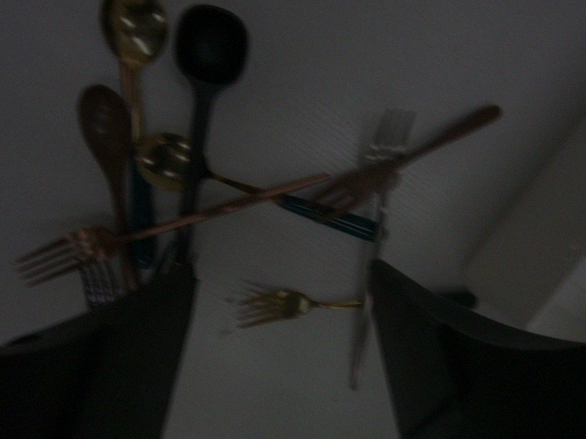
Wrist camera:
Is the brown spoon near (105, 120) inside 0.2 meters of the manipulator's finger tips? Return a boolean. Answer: True
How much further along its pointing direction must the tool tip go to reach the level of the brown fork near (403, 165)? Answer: 0.118 meters.
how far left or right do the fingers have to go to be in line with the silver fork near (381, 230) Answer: Right 0.070 meters.
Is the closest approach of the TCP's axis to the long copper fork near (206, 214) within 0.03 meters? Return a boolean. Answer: False
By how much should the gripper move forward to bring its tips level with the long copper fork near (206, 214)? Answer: 0.085 meters.
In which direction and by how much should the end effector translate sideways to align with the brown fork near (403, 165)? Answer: Right 0.084 meters.
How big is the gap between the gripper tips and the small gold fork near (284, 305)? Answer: 0.138 meters.
